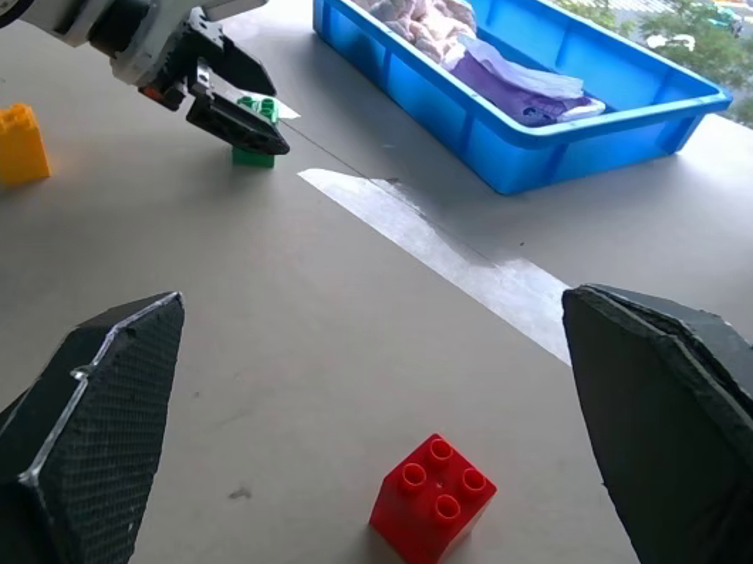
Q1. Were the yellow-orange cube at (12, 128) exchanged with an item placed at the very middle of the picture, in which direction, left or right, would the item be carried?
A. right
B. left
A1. B. left

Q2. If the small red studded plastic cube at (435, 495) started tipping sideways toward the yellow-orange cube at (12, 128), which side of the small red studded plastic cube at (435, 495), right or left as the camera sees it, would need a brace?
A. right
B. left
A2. B. left

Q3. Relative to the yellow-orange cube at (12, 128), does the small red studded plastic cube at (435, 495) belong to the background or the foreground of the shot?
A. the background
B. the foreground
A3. B. the foreground

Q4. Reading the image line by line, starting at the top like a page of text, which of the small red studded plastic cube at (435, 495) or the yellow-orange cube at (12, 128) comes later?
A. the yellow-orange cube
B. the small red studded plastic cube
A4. B. the small red studded plastic cube

